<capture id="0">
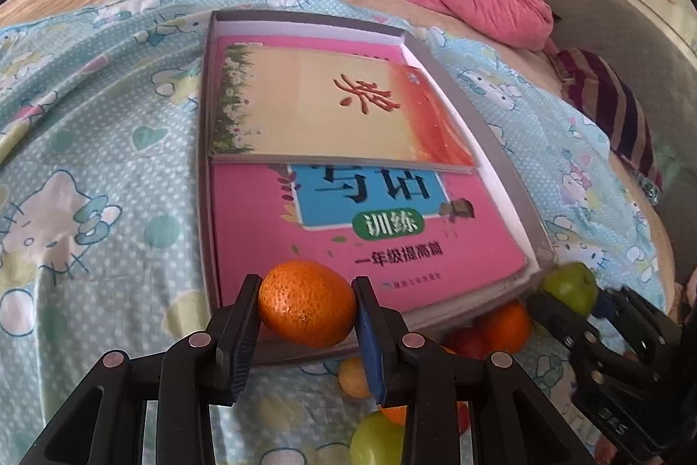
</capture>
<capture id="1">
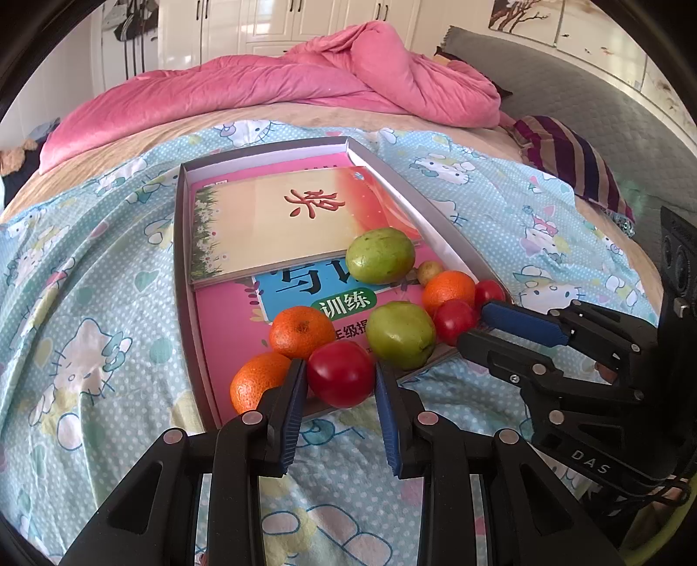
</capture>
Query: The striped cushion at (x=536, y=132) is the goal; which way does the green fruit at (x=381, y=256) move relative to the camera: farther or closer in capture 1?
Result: farther
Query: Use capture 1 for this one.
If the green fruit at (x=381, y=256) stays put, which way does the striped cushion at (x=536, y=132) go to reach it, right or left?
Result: left
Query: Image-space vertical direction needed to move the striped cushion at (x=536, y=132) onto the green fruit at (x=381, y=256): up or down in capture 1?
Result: down
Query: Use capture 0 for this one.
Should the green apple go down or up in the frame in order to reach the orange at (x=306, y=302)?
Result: up
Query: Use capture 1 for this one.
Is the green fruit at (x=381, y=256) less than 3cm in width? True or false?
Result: false
